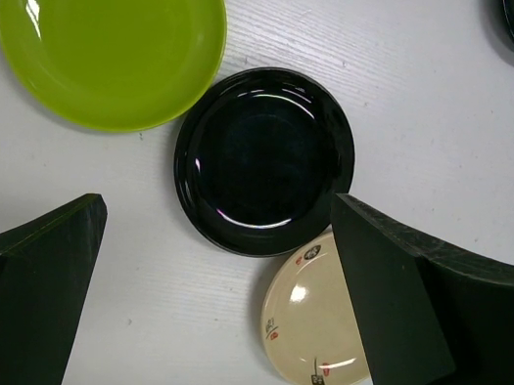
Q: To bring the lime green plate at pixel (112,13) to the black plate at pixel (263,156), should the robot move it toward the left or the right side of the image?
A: right
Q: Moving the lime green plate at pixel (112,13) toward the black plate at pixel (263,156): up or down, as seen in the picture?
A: down
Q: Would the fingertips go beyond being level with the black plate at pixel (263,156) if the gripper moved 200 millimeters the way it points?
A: yes
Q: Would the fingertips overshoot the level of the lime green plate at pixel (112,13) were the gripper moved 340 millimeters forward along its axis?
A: yes
